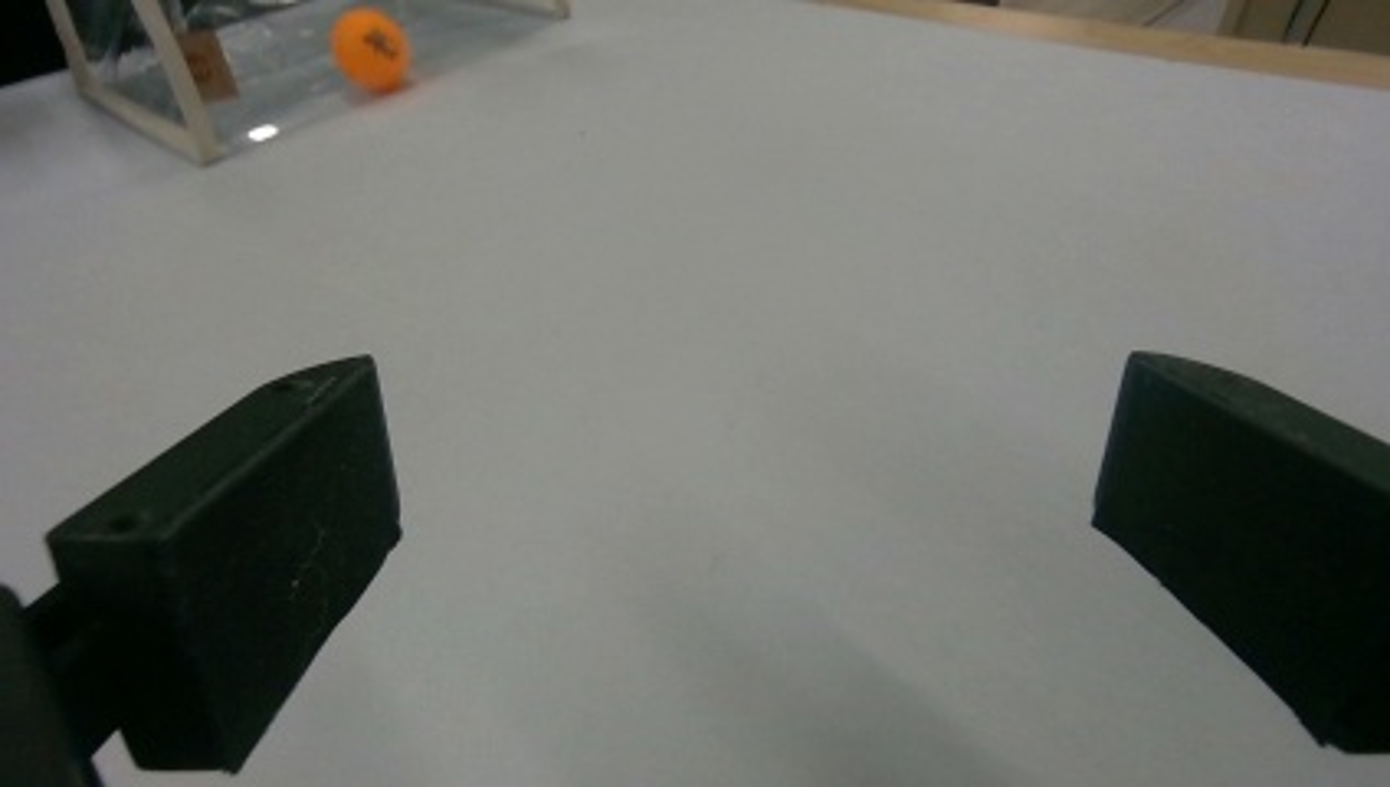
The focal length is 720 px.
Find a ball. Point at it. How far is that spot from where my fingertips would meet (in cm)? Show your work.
Where the fingertips would meet: at (750, 434), depth ≈ 11.2 cm
Ball: at (368, 47), depth ≈ 39.1 cm
Ahead = object depth - fingertip depth = 39.1 - 11.2 = 27.9 cm
Right of the fingertips ≈ -18.8 cm
Down from the fingertips ≈ -19.7 cm
Total distance = sqrt(ahead^2 + right^2 + down^2) = sqrt(27.9^2 + (-18.8)^2 + (-19.7)^2) = 39.0 cm
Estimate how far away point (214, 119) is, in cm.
37.0
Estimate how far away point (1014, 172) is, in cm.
26.9
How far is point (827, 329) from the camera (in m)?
0.21
